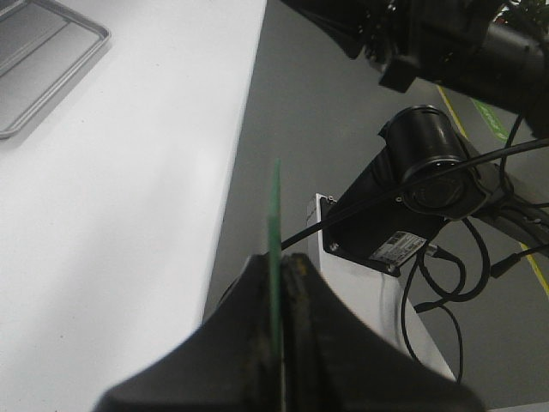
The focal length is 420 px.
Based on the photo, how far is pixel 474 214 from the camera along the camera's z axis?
0.40m

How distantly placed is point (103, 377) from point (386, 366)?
0.793 feet

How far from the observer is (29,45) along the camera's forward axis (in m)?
0.43

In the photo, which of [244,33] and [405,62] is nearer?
[405,62]

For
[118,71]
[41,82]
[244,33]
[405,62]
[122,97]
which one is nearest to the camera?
[405,62]

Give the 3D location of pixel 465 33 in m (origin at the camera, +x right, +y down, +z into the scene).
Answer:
(0.128, -0.103, 0.286)

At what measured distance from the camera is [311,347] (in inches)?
3.08

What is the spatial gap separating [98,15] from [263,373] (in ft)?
1.87

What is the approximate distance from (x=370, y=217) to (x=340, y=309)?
0.34m

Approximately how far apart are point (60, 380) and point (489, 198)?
362mm

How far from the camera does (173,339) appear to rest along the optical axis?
0.29m

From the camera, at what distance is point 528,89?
0.31m

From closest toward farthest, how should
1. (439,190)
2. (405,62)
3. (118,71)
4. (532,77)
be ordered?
1. (405,62)
2. (532,77)
3. (439,190)
4. (118,71)

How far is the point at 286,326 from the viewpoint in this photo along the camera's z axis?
100 millimetres

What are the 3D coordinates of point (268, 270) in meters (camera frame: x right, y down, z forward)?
(-0.002, 0.022, 0.110)

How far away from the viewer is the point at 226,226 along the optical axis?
0.39 m

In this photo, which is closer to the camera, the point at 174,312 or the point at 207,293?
the point at 174,312

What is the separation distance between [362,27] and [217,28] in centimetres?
43.8

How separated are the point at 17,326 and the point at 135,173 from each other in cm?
16.2

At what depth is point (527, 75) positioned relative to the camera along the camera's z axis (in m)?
0.30

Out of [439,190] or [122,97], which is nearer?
[439,190]

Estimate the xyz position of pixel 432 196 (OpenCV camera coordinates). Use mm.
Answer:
(135, 9, 361)

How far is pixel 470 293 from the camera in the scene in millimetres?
399
